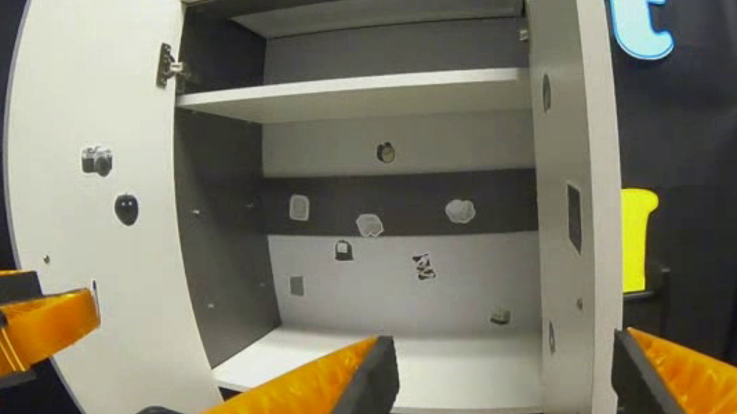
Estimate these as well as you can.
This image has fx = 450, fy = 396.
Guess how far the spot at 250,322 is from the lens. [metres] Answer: Approximately 0.771 m.
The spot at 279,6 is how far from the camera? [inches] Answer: Approximately 22.4 in.
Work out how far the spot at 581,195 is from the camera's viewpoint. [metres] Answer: Approximately 0.210 m.
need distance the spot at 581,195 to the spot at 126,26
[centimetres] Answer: Approximately 52.4 cm.
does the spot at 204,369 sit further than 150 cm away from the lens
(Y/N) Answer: N.
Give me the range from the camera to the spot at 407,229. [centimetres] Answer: Approximately 80.2 cm.
